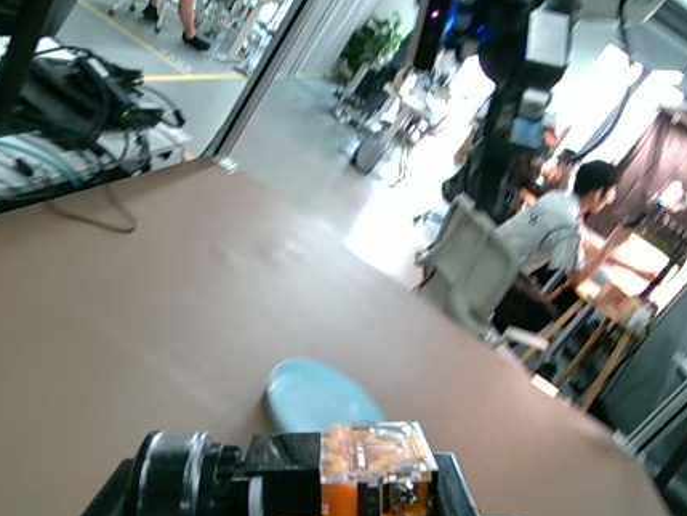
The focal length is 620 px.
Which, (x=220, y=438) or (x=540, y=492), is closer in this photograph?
(x=220, y=438)

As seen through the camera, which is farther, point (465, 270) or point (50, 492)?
point (465, 270)

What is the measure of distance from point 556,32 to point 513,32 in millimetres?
30

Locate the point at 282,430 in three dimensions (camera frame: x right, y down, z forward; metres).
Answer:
(-0.072, 0.204, 0.738)

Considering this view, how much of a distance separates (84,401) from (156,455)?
0.533 meters

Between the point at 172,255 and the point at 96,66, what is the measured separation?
18.65 inches

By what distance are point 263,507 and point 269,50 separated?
130.8 cm

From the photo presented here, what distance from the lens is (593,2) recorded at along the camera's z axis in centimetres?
49.6

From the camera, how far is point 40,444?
544 mm

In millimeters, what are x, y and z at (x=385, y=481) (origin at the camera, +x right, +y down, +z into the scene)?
(9, 46, 129)

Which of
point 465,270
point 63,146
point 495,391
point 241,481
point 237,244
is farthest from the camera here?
point 465,270

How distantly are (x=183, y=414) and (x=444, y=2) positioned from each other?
1.601ft

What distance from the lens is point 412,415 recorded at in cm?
97.0

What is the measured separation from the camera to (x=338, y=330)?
1064 mm

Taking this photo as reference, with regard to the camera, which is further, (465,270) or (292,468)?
(465,270)

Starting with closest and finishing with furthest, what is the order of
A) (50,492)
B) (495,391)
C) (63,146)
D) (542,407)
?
1. (50,492)
2. (63,146)
3. (495,391)
4. (542,407)

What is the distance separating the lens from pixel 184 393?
27.67 inches

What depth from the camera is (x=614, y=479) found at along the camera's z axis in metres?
1.238

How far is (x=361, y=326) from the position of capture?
1131mm

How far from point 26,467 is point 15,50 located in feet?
2.133

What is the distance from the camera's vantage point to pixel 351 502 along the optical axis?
12.7 centimetres

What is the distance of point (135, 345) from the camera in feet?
2.369

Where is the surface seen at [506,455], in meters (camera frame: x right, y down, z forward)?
(0.274, 0.332, 1.052)
